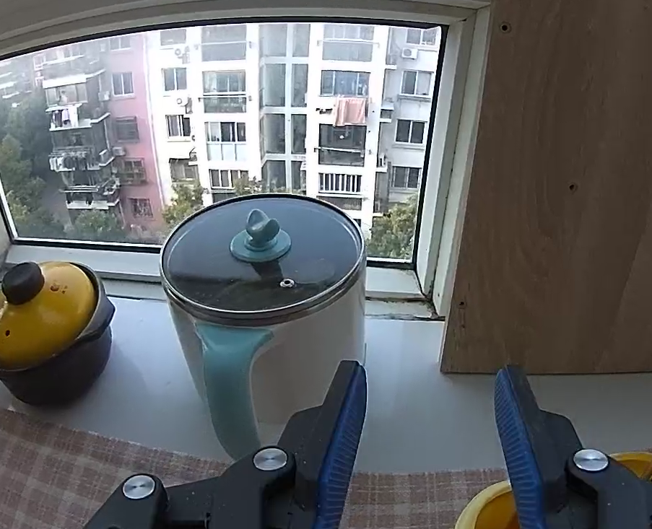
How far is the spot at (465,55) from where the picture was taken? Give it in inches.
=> That's 13.7in.
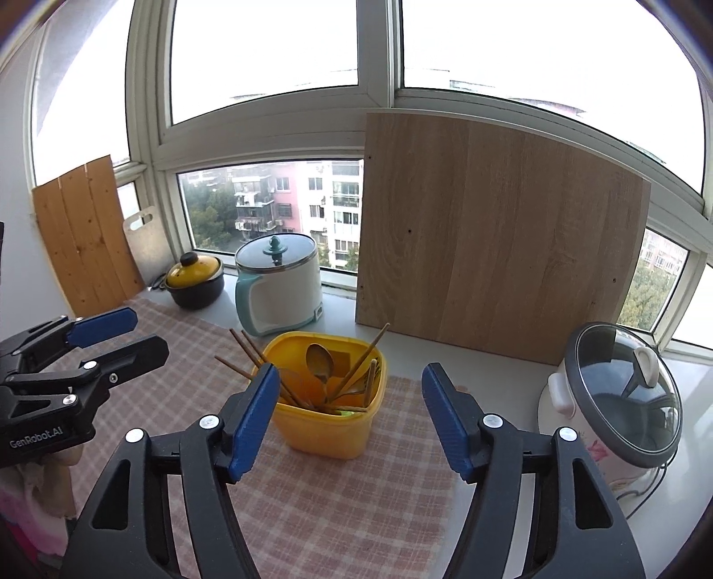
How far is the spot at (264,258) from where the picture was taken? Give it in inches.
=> That's 19.7in.
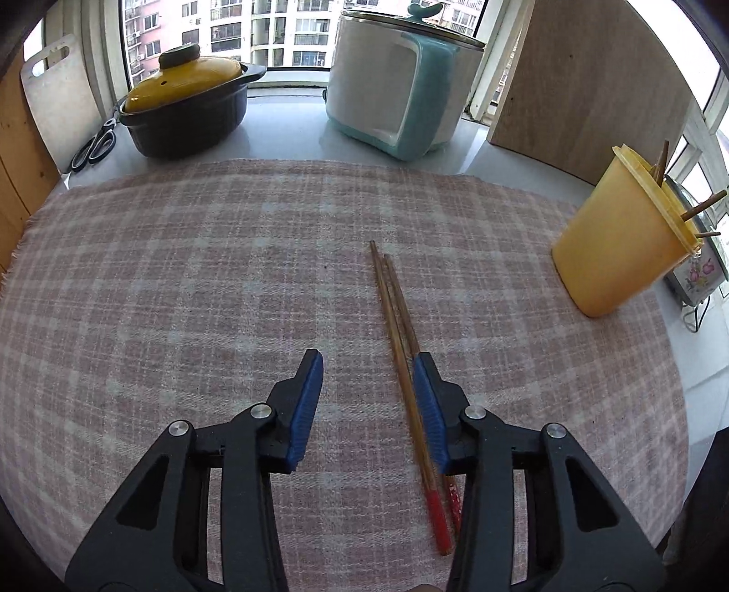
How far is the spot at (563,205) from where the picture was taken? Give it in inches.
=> That's 12.2in.
